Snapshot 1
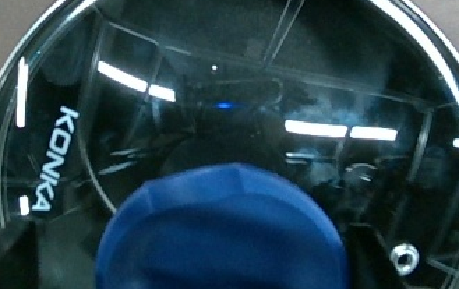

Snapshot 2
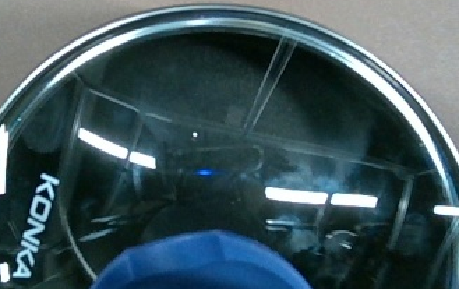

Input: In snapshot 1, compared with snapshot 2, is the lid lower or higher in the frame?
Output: higher
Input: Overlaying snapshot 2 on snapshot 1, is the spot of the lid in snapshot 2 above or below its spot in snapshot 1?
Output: below
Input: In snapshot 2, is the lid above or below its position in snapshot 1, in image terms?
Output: below
